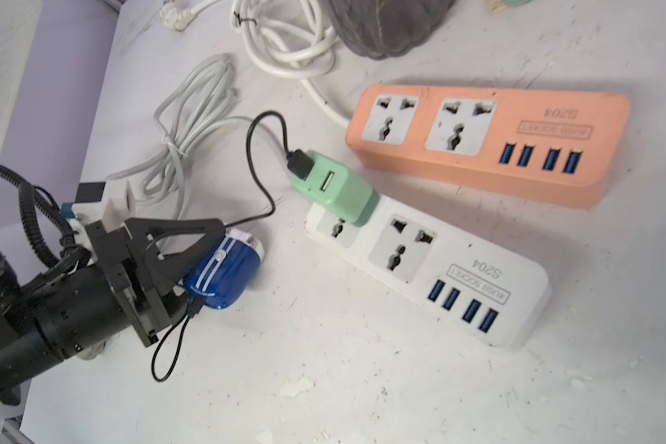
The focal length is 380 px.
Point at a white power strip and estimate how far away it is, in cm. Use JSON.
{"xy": [478, 286], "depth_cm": 21.4}
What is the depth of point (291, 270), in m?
0.34
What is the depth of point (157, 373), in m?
0.42
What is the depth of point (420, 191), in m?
0.28
